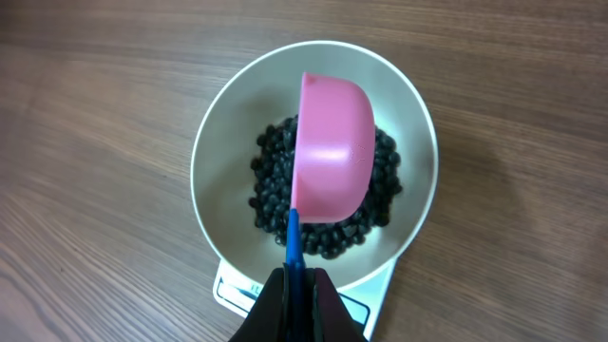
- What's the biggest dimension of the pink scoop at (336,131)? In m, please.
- It measures roughly 0.065 m.
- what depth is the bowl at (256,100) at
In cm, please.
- Its depth is about 25.1 cm.
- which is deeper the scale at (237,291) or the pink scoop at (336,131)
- The scale sits farther back.
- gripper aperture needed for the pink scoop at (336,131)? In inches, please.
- My estimate is 1.3 in.
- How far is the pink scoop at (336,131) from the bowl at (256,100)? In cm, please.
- About 14.1 cm.
